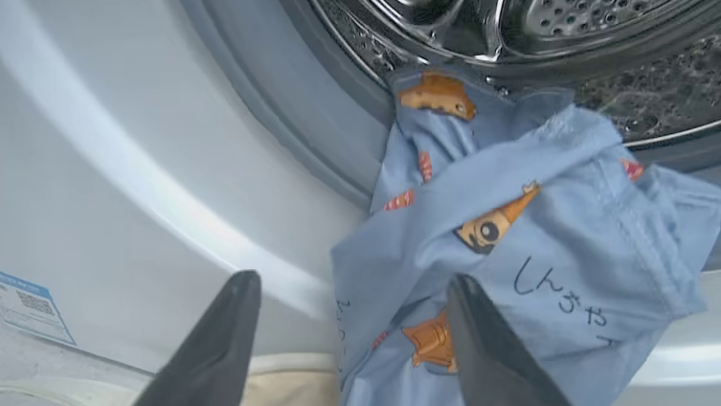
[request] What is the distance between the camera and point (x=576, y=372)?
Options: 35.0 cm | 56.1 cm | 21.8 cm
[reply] 21.8 cm
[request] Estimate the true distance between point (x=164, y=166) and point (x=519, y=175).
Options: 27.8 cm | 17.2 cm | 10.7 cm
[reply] 17.2 cm
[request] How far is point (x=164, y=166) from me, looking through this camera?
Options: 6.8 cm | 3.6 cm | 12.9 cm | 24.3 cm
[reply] 24.3 cm
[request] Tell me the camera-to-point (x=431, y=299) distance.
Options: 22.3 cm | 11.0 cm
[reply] 22.3 cm
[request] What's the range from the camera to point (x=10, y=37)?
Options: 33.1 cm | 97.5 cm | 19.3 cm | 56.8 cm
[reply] 19.3 cm
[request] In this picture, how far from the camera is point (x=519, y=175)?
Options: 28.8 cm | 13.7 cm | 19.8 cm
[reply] 19.8 cm
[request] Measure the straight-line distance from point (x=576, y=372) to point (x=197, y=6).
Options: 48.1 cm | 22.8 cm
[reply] 22.8 cm
